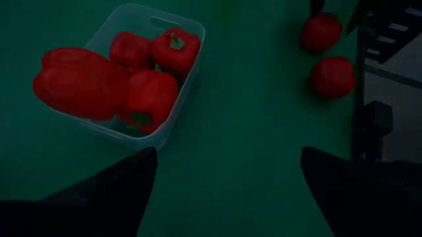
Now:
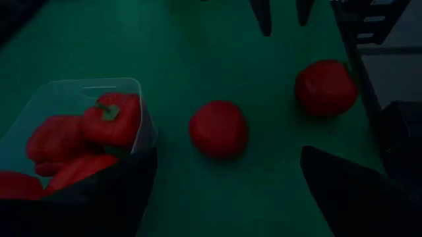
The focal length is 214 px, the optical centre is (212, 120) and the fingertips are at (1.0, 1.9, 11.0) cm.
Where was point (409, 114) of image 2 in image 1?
[380, 113]
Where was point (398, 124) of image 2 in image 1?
[371, 115]
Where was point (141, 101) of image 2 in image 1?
[202, 42]
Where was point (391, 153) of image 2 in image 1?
[358, 133]
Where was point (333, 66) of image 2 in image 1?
[345, 62]
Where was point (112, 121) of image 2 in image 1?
[178, 50]
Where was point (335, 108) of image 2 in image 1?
[334, 93]
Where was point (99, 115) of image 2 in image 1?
[168, 42]
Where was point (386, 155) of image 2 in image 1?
[354, 136]
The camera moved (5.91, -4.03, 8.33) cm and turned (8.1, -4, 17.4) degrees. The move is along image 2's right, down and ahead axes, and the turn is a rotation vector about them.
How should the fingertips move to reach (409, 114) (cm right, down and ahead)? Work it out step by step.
Match in image 1: (380, 113)
Lens distortion: small, but there's too little parallax to triangulate reliably
Depth by eye ~ 20.1 cm
Right of the camera ~ 18.8 cm
Down from the camera ~ -0.5 cm
Offset = (right, down, depth) - fingertips = (18.8, -0.5, 20.1) - (1.0, 1.9, 11.0) = (17.8, -2.4, 9.1) cm
Would closing now pinch that exact spot? no
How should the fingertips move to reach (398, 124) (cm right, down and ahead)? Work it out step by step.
Match in image 1: (371, 115)
Lens distortion: small
Without the rotation = (371, 115) rotated by (-8.1, 4, -17.4) degrees = (389, 93)
Shift in y = 93 - 124 = -31 px
Pixels from centre = 93 - 120 = -27 px
Depth = (focal length * move down - pixels from centre * move ahead) / shift = (214 * (-4.03) - (-27) * 8.33) / (-31) = (-862.42 - (-224.91)) / (-31) = -637.51 / (-31) = 20.6 cm
Right of the camera ~ 18.2 cm
Down from the camera ~ 0.3 cm
Offset = (right, down, depth) - fingertips = (18.2, 0.3, 20.6) - (1.0, 1.9, 11.0) = (17.2, -1.6, 9.6) cm
Would closing now pinch that exact spot? no
